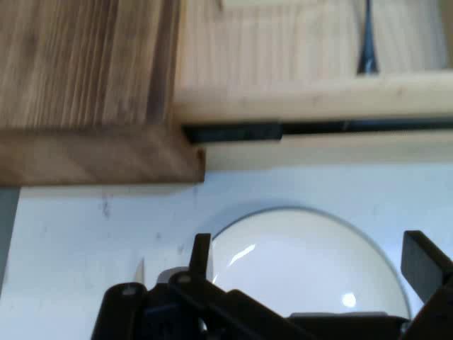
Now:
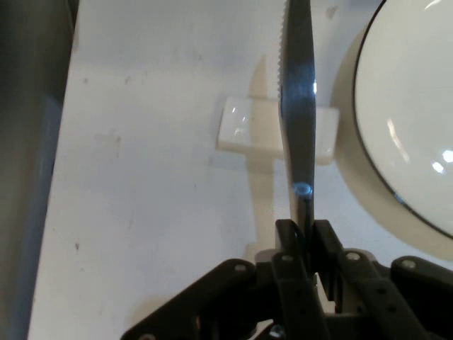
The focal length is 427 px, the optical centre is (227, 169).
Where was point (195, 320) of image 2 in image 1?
on the gripper
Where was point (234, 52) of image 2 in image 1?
[114, 285]
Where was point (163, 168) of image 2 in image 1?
out of view
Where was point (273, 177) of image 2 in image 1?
out of view
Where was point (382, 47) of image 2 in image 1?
hidden
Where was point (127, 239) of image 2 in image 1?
out of view
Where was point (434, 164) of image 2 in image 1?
out of view
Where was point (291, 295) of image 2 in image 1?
on the gripper
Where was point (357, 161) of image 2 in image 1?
out of view
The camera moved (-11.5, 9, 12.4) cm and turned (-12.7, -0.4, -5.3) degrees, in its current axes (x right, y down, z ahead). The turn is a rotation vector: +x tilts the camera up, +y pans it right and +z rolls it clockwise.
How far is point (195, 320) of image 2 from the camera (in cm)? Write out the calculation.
In image 1: it moves with the camera, so can't triangulate
Depth ≈ 10.7 cm
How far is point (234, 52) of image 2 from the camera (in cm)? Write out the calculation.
In image 1: (114, 285)
Lens distortion: small
Corrected for the turn = (114, 285) rotated by (12.7, 0.4, 5.3) degrees = (115, 177)
Shift in y = 177 − 52 = 125 px
Pixels from centre = 177 − 169 = 8 px
Depth = (focal length × move down − pixels from centre × move ahead) ÷ shift = (427 × 9 − 8 × 12.4) ÷ 125 = (3843 − 99.2) ÷ 125 = 3743.8 ÷ 125 = 30.0 cm
